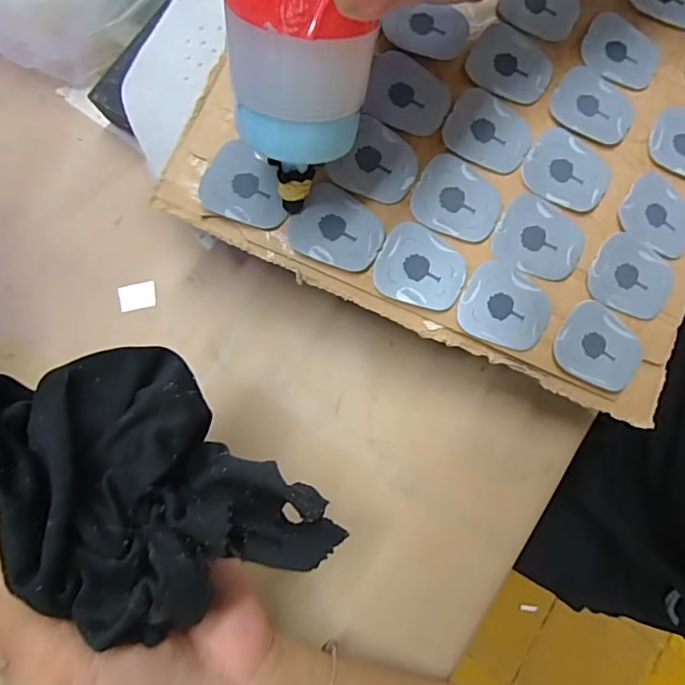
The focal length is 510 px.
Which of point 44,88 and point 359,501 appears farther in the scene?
point 44,88

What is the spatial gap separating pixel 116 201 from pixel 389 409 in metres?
0.188

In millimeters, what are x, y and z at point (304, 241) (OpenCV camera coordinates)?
(-16, -43, 221)

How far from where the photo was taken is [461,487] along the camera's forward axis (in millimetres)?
252

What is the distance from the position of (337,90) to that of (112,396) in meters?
0.121

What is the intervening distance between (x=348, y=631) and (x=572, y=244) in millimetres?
207

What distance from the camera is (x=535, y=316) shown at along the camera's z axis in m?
0.228

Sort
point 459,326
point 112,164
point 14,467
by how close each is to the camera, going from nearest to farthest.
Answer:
point 14,467 < point 459,326 < point 112,164

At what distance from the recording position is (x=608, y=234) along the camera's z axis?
23.8 centimetres

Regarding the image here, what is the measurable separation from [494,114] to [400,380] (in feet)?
0.438

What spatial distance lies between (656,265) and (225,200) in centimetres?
19.8

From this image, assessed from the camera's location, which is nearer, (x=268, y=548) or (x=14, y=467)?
(x=14, y=467)

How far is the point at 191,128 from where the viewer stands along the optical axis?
0.744ft

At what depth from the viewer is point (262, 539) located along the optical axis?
16.6cm

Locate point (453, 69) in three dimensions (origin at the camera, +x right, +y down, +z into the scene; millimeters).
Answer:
(51, -126, 238)

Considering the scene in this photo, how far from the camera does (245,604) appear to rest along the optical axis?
0.633 ft

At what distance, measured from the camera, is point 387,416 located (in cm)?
26.0

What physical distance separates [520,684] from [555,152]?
1.000 meters

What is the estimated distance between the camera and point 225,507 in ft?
0.514

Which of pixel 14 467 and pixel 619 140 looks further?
pixel 619 140

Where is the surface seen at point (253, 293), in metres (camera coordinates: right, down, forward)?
(-0.047, -0.026, 0.273)

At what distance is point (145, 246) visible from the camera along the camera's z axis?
0.918 ft

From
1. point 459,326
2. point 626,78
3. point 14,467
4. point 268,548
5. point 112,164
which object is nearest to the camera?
point 14,467
